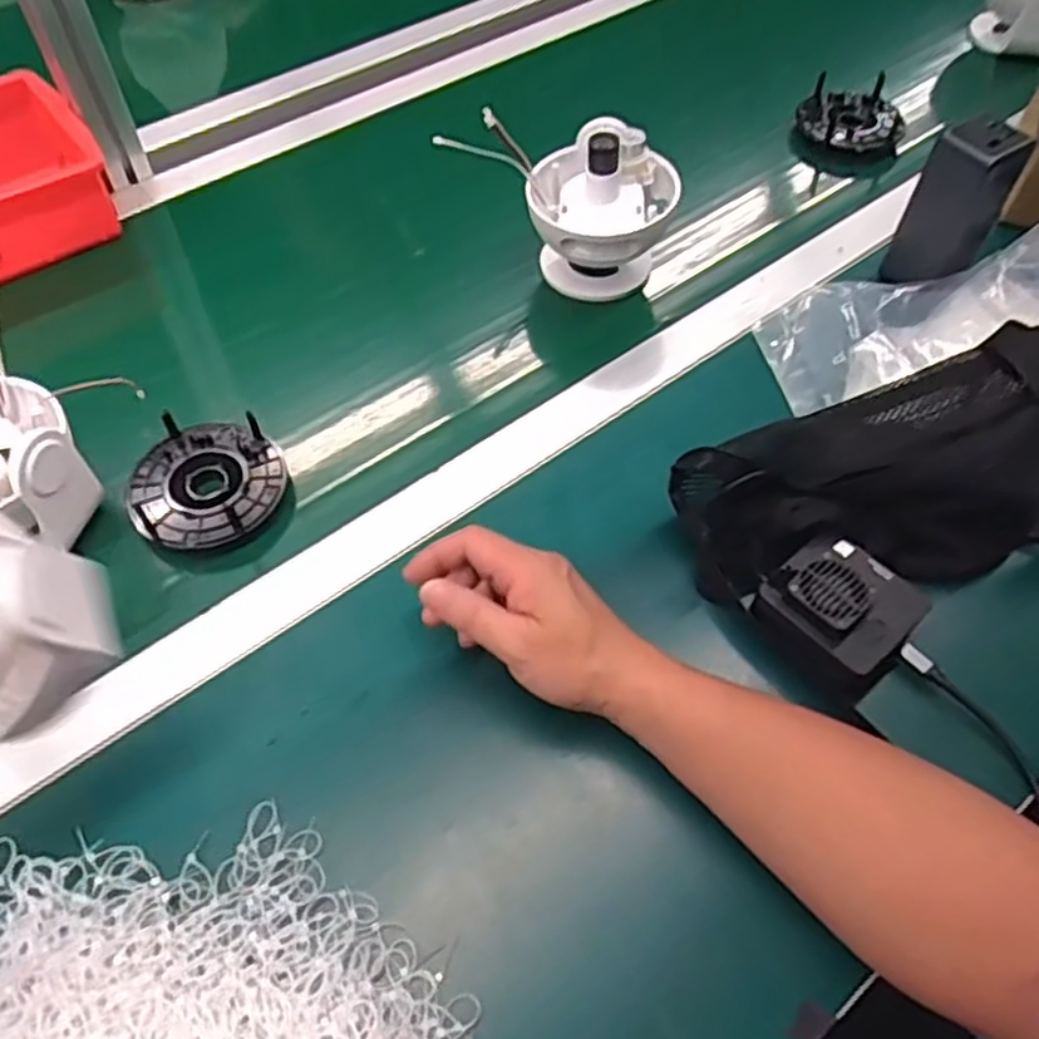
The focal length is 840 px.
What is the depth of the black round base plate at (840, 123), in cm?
77.3
